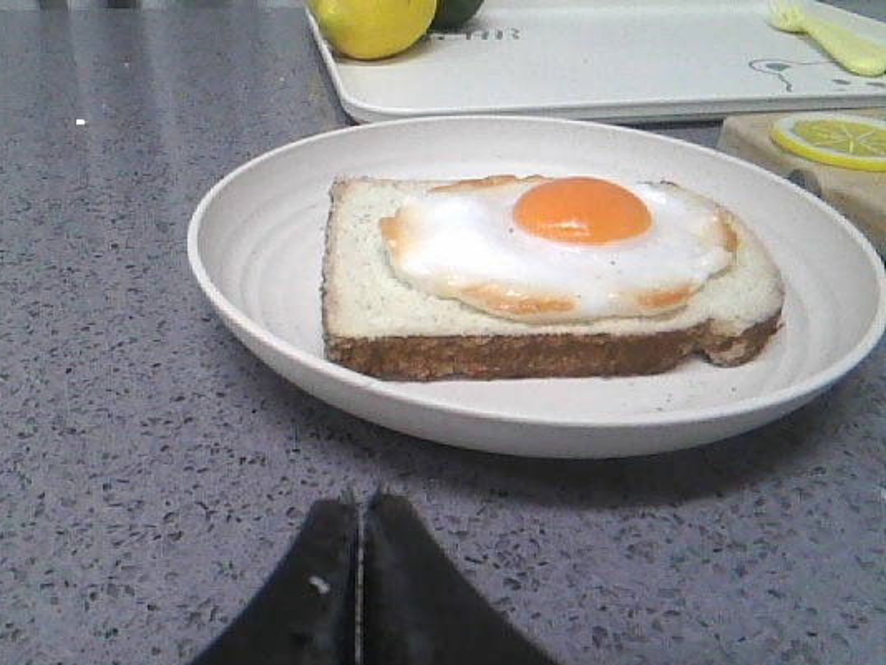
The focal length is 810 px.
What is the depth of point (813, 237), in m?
0.256
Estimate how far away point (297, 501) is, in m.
0.188
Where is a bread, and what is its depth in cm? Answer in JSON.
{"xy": [385, 330], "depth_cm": 21.8}
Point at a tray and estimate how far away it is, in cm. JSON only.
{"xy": [574, 58], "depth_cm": 50.8}
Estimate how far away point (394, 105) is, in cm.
42.7
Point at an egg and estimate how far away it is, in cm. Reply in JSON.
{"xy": [533, 249], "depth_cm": 23.8}
